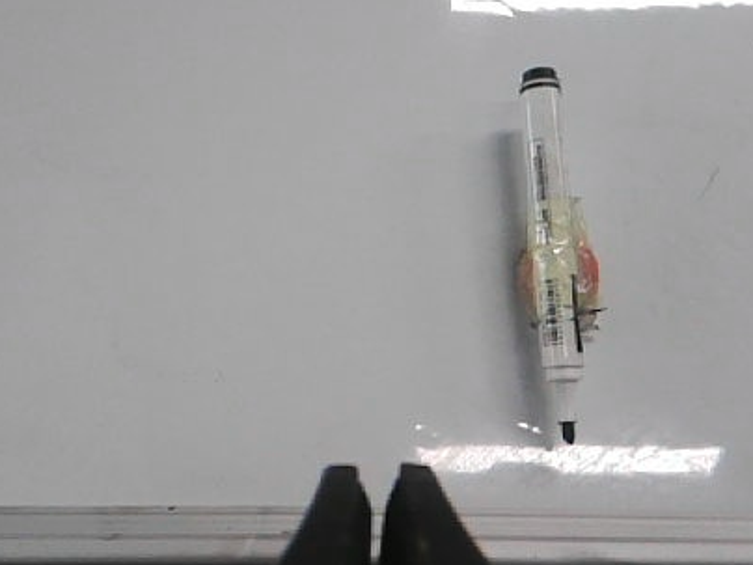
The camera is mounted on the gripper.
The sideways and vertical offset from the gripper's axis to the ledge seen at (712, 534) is 12 cm to the right and 13 cm down.
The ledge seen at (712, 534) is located 25 cm from the end effector's fingertips.
